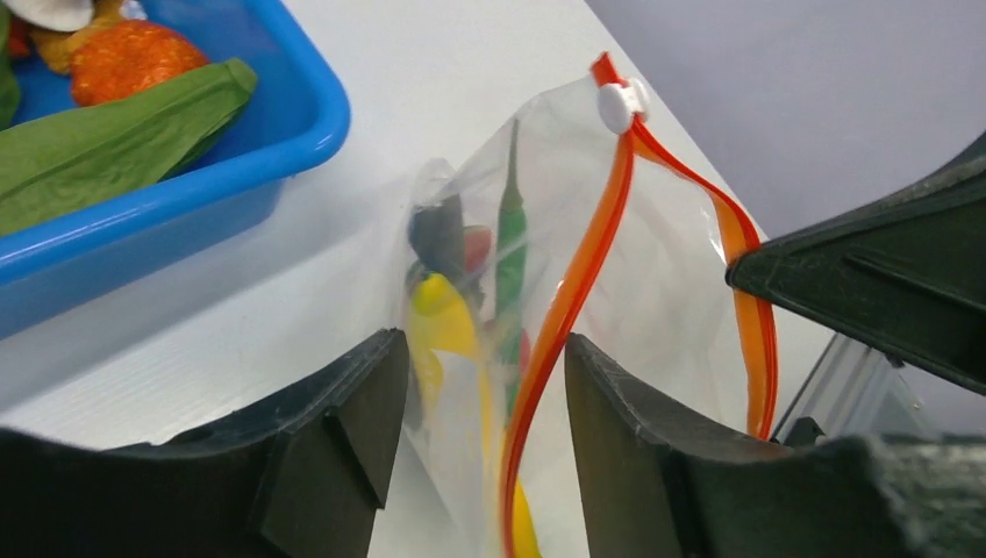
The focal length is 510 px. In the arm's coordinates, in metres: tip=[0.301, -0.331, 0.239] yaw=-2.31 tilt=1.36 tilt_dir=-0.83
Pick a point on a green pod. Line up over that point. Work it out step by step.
Green pod: pixel (87, 154)
Spot straight below the gripper: (354, 443)
Gap right in the picture ≈ -0.165 m
Gap up in the picture ≈ 0.119 m
Picture right, in the arm's axes = (cos(yaw), sin(yaw)) = (cos(-2.31), sin(-2.31)) = (-0.674, -0.739)
Picture up, in the arm's axes = (-sin(yaw), cos(yaw)) = (0.739, -0.674)
Move = gap right × picture right + gap up × picture up = -0.165 × (-0.674, -0.739) + 0.119 × (0.739, -0.674) = (0.199, 0.042) m
Goal = tip + move = (0.301, -0.331) + (0.199, 0.042) = (0.500, -0.289) m
Length of the move = √(0.199² + 0.042²) = 0.203 m
Lined up to begin with (within 0.02 m)? 0.203 ≥ 0.02, so no
